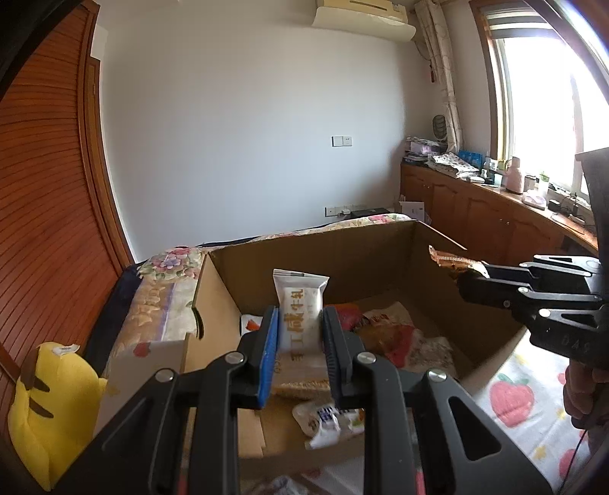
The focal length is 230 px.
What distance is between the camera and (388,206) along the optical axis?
2.071m

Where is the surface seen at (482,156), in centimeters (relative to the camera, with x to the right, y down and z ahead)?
(137.5, -74.0, 128.8)

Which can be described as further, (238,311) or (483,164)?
(483,164)

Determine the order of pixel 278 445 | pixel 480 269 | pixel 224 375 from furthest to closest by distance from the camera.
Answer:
pixel 278 445 > pixel 480 269 > pixel 224 375

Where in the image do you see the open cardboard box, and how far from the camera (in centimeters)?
(365, 248), 31.5 centimeters

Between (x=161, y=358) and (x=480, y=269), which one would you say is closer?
(x=480, y=269)

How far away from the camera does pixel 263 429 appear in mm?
183

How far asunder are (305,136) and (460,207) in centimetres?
124.7

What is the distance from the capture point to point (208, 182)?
162.6cm

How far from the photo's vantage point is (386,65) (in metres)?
1.433

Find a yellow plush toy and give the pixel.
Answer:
(42, 411)

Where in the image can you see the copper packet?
(451, 261)

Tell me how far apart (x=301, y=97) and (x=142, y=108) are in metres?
1.227

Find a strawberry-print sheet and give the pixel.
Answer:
[514,400]

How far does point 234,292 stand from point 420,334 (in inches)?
9.44

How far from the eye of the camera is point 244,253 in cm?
27.9

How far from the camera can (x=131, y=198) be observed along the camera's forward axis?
4.911 ft

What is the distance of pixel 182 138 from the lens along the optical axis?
1.414 metres

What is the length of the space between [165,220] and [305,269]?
178.8 cm

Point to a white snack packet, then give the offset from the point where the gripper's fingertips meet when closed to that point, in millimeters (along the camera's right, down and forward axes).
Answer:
[299, 308], offset (-2, -7, -15)

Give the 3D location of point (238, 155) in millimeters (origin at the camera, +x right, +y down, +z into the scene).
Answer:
(-484, -726, 1588)

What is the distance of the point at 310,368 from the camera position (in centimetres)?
10.4
